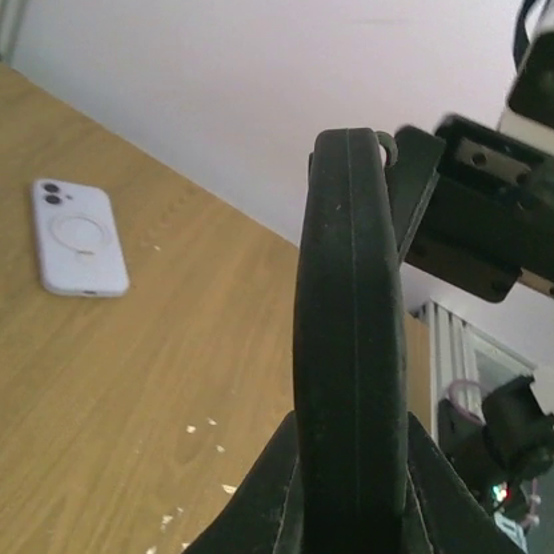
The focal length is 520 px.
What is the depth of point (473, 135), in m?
0.209
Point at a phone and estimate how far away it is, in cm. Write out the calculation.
Location: (80, 256)
Endpoints: (38, 242), (116, 233)
Size in the image = √((116 - 38)² + (242 - 233)²) = 79 px
True size ≈ 7.6 cm
Depth = focal length × true size / size in the image = 520 × 7.6 / 79 = 50.0 cm
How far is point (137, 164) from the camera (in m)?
0.681
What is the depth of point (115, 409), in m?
0.431
